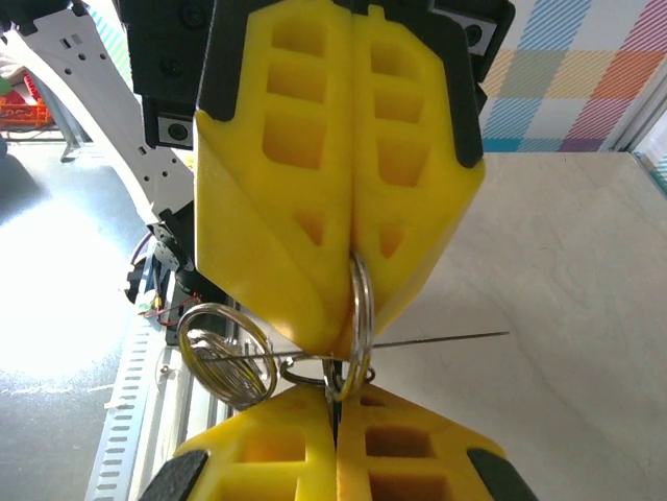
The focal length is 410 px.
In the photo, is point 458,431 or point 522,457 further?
point 522,457

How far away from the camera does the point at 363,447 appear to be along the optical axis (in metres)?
0.065

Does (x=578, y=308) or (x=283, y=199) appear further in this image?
(x=578, y=308)

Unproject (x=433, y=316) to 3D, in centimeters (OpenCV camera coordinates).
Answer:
(13.7, 8.5, 53.6)

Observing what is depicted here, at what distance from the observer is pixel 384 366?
492 mm

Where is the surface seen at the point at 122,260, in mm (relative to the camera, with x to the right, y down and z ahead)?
(-287, 12, 567)

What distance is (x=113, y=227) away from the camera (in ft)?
1.971

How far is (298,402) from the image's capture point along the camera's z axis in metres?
0.080

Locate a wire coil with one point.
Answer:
(224,355)

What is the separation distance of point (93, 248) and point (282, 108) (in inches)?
23.87

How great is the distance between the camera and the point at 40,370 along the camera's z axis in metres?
0.469

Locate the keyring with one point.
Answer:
(362, 313)

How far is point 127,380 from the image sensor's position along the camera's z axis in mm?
468

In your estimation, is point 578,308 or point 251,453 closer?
point 251,453

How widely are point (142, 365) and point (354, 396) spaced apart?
469mm

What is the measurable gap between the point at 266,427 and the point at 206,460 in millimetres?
13

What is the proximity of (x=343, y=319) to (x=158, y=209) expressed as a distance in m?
0.396

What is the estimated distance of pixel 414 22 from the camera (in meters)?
0.085

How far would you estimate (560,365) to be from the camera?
50.2cm
